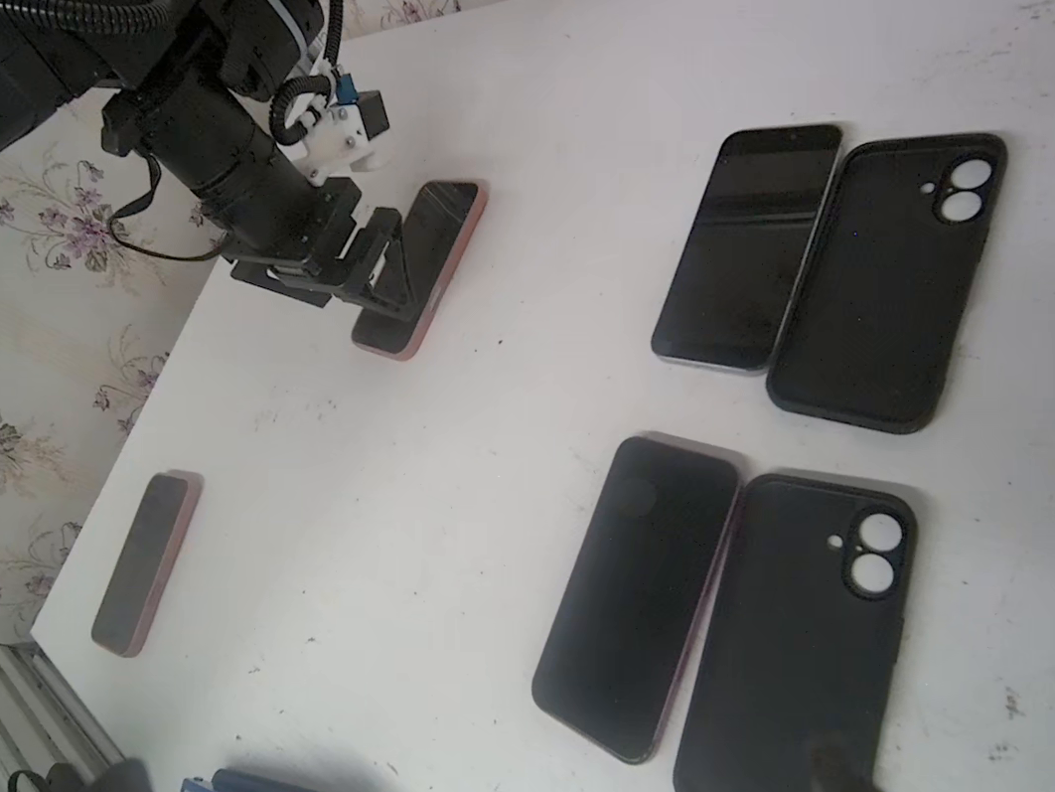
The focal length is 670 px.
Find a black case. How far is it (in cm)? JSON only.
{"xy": [880, 297], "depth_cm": 33.5}
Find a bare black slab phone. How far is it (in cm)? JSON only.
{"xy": [655, 533], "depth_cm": 35.0}
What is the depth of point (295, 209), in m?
0.428
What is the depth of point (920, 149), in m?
0.354
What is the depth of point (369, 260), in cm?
43.5
